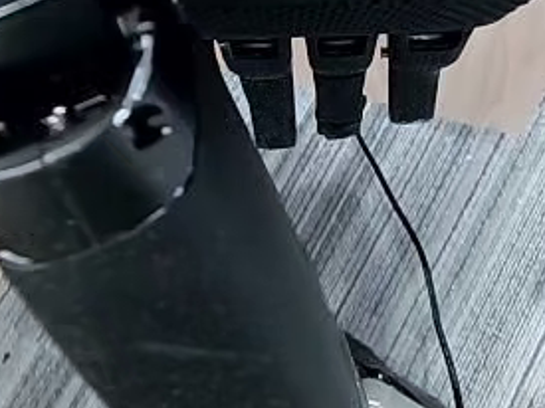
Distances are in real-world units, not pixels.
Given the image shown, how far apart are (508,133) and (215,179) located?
0.56 metres

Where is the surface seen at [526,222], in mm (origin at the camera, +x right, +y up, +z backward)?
(237, -17, -553)

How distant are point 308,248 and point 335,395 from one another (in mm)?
492

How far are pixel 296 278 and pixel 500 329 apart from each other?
1.682 ft

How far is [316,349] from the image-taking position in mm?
83

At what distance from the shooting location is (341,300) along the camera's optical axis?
1.861 ft

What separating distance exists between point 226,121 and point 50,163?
0.066ft

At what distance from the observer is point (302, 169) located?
59.9cm

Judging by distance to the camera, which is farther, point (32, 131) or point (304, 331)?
point (304, 331)

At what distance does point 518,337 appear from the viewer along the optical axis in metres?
0.54

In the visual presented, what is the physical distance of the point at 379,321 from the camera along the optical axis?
558 millimetres

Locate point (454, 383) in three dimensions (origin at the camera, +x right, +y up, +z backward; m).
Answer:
(0.163, -0.160, -0.536)

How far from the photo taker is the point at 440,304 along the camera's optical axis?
0.55 m

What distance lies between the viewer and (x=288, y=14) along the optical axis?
6.5 cm

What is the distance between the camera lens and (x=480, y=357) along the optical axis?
1.762 feet

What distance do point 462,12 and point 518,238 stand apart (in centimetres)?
52.8

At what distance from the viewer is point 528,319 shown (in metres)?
0.54

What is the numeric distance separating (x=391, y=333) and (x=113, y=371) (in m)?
0.51

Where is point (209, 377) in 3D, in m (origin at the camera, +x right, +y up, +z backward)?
(-0.008, -0.021, -0.072)
